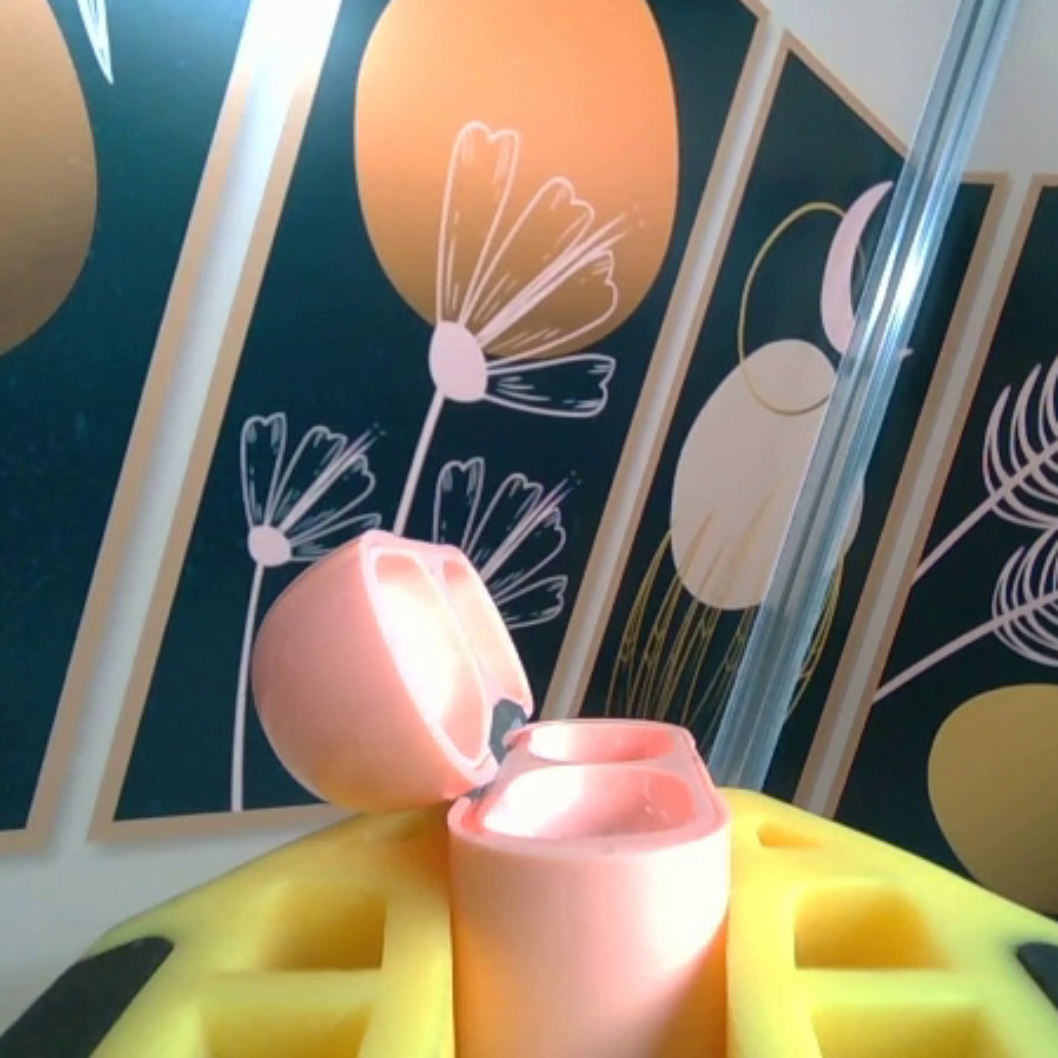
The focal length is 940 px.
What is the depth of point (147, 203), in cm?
43.9
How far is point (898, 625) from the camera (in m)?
0.840
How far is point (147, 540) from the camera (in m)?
0.481
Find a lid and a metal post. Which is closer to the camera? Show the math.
Lid: pixel (392, 693), depth ≈ 7.3 cm
Metal post: pixel (927, 187), depth ≈ 86.0 cm
Depths: 7.3 < 86.0
Closer: lid
